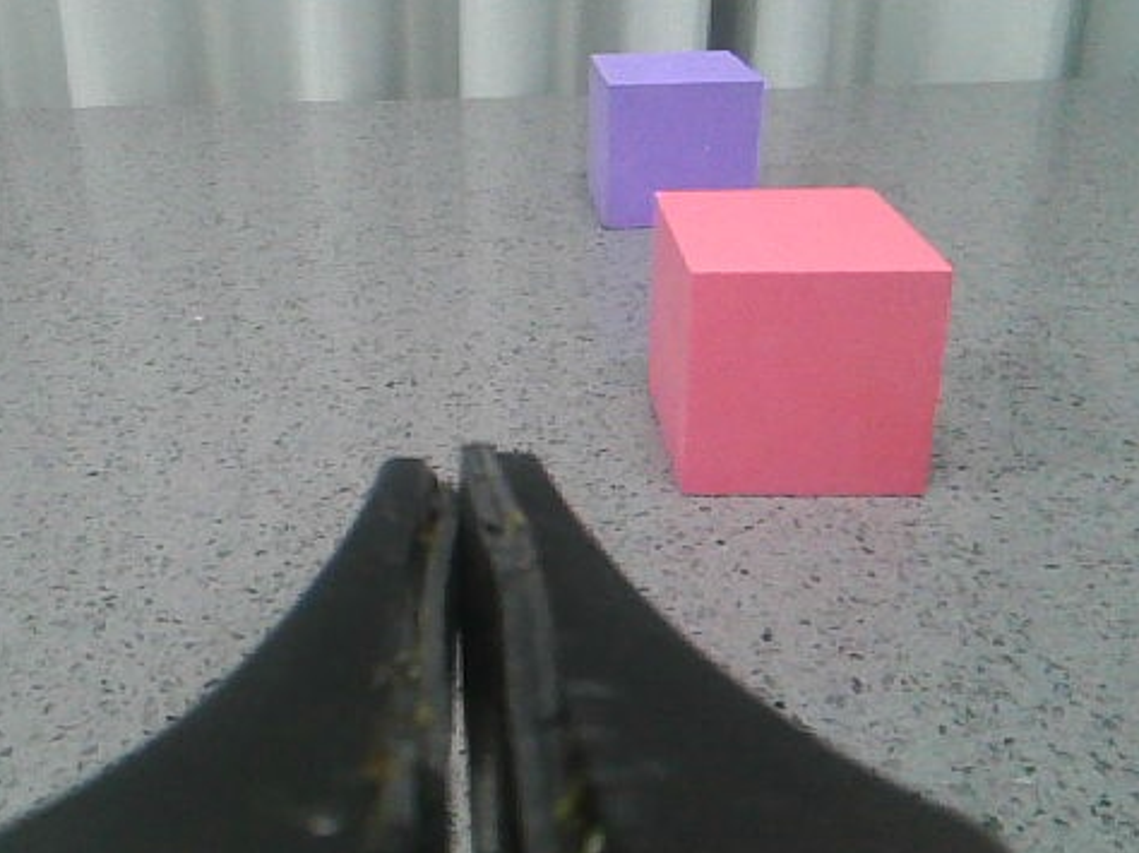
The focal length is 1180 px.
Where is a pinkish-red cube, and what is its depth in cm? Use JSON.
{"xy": [801, 296], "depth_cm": 27.6}
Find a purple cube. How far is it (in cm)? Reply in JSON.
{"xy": [674, 114], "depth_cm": 46.3}
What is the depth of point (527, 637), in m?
0.084
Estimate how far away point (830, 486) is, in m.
0.294
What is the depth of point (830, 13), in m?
0.706
